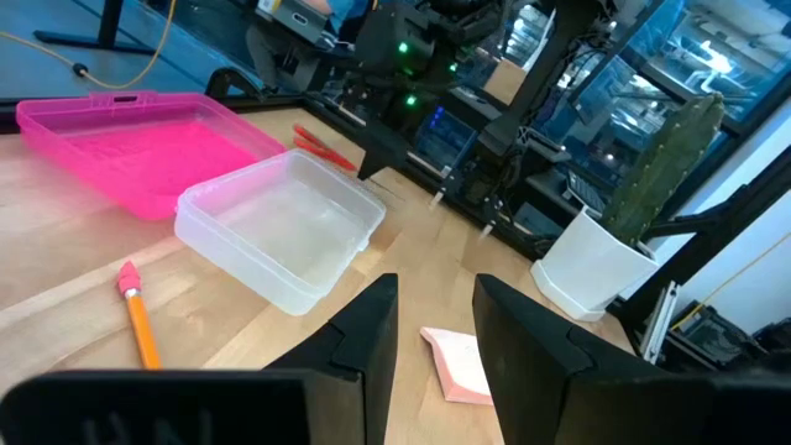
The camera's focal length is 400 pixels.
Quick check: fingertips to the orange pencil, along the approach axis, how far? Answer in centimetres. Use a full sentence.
For the fingertips to be even with the orange pencil, the arm must advance 14.2 cm.
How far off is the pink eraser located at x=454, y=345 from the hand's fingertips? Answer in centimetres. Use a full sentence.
From the fingertips, the distance to the pink eraser located at x=454, y=345 comes to 28.9 cm.
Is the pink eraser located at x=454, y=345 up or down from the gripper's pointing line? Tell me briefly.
Move the gripper down.
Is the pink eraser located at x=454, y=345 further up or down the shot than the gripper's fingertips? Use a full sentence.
In the shot, the pink eraser located at x=454, y=345 appears further down.
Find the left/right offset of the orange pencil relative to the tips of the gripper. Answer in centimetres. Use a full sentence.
The off-center distance of the orange pencil from the gripper centerline is 19.3 cm to the left.
